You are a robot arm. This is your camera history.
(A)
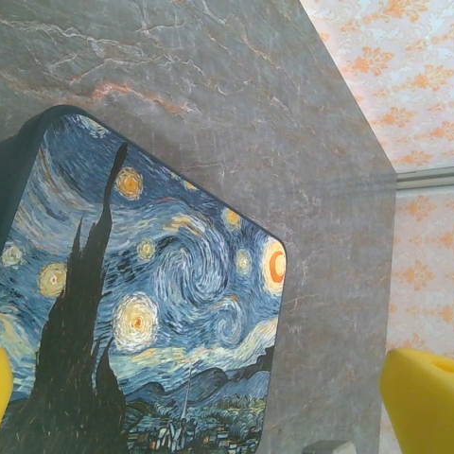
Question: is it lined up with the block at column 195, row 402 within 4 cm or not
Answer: No.

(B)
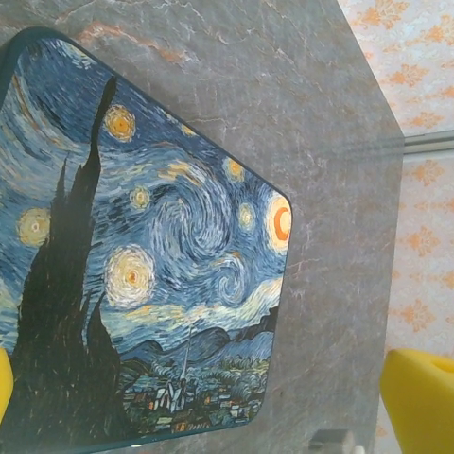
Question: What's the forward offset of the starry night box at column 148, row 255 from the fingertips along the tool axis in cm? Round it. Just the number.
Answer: 5

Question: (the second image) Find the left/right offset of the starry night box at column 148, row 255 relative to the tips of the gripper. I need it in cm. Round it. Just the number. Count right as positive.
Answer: -2

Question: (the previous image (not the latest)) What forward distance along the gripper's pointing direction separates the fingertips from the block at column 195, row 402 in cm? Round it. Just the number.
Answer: 5

